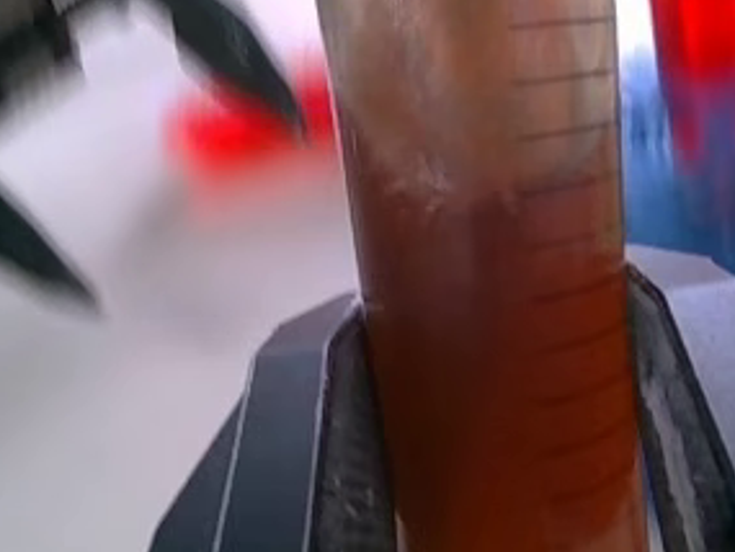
The distance between the lens and point (434,522) is 3.7 inches.
The camera is separated from point (511,81) by 3.2 inches.
Going straight from point (625,483) to point (718,481) covers 1.2 inches.
Between point (37,233) and point (323,313), the one more in the foreground is point (323,313).
Point (664,279) is at a depth of 3.4 inches.
Seen from the camera, point (718,481) lies at a depth of 2.5 inches.
